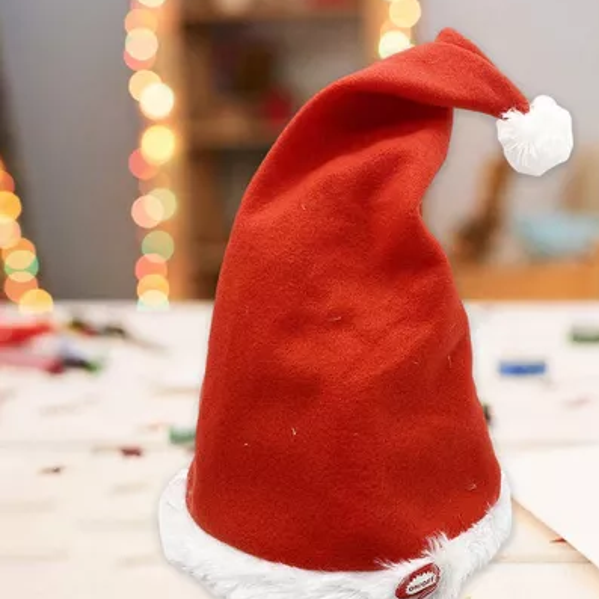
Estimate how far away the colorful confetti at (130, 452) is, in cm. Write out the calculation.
Endpoints: (119, 451), (143, 451)
Actual span ≈ 1.9 cm
Apparent span = 143 - 119 = 24 px
Focal length ≈ 830 px
Distance from the camera = focal length * actual span / apparent span = 830 * 1.9 / 24 = 65.7 cm
